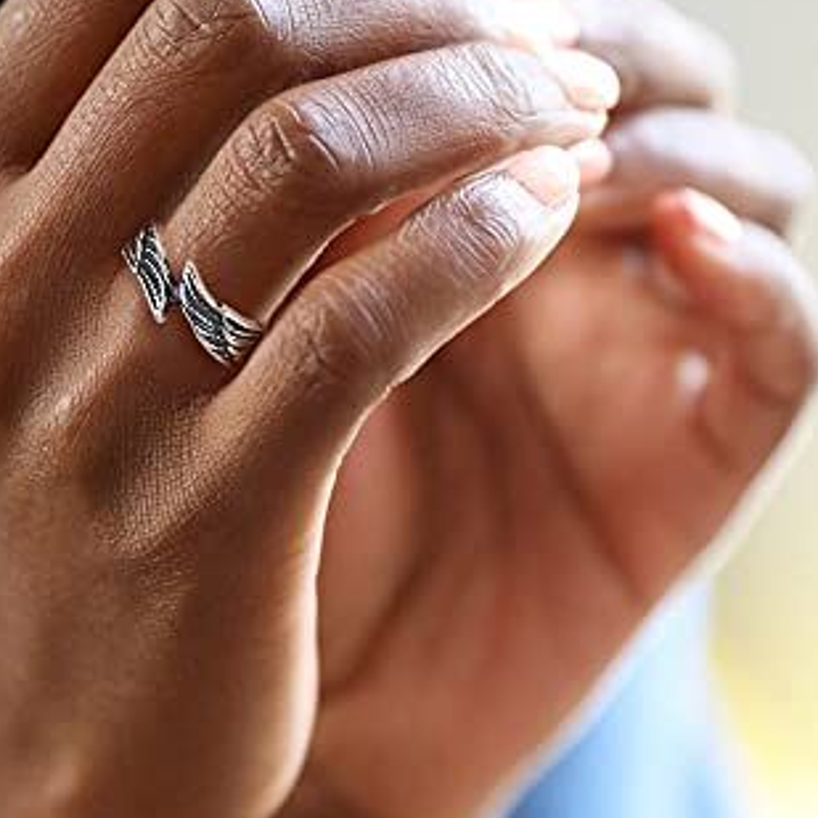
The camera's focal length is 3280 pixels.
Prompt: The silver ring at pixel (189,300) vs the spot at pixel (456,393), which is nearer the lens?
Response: silver ring at pixel (189,300)

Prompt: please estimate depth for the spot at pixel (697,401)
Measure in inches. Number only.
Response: 19.1

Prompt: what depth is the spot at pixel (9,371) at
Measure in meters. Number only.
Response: 0.400

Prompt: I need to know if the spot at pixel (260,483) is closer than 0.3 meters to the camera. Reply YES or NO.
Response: NO

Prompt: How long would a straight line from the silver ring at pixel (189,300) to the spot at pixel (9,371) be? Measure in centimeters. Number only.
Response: 2.8

